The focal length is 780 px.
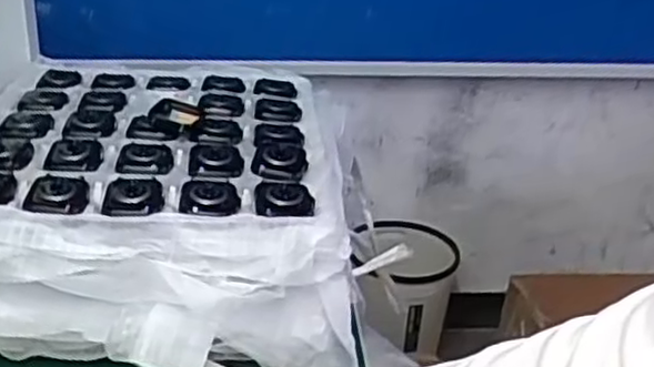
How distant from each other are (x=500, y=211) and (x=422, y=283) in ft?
0.705

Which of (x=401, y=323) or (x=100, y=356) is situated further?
(x=401, y=323)

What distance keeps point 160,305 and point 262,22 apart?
0.706m

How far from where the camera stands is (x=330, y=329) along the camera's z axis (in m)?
0.483

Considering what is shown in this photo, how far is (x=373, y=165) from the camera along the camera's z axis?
49.25 inches

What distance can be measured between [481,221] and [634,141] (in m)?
0.279

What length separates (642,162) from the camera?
136.7 centimetres

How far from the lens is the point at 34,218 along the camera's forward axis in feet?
1.515

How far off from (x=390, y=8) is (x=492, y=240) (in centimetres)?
48.8

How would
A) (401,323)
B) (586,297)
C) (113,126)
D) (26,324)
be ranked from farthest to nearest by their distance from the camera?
(401,323) → (586,297) → (113,126) → (26,324)

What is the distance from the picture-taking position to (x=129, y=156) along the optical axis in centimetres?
52.0

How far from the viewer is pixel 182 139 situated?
21.57 inches

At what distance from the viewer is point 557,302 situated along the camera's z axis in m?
0.973

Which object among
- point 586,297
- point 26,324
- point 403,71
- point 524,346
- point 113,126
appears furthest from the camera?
point 403,71

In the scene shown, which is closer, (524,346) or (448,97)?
(524,346)

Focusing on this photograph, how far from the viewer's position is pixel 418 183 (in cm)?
128.2

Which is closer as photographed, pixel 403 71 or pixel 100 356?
pixel 100 356

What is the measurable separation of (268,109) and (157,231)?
0.173 metres

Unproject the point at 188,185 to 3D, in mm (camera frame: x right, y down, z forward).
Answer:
(-90, 1, 497)

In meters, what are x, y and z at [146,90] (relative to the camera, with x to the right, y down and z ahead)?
(-0.146, -0.075, 0.619)

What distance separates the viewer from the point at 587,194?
1.379 metres

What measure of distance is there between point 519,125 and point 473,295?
33.2 cm

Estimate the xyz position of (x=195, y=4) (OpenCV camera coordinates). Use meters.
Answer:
(-0.176, -0.240, 1.039)
